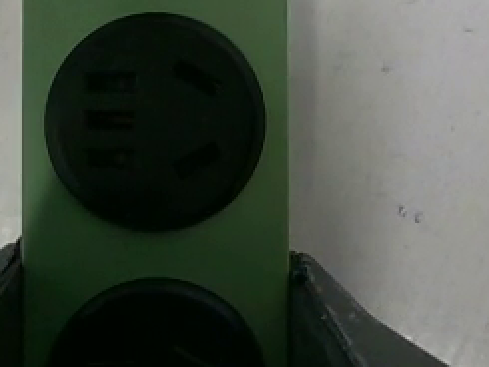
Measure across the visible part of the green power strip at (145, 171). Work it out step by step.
Actual span: about 4.5 cm
Endpoints: (22, 172), (287, 171)
Span in the image = sqrt((287 - 22)^2 + (172 - 171)^2) = 265 px
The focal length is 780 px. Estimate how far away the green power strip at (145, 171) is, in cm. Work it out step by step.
Distance = focal length * actual span / span in the image = 780 * 4.5 / 265 = 13.2 cm
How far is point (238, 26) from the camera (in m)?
0.133
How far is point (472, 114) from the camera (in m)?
0.157
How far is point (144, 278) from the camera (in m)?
0.131
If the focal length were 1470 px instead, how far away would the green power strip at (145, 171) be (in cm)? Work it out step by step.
Distance = focal length * actual span / span in the image = 1470 * 4.5 / 265 = 25.0 cm
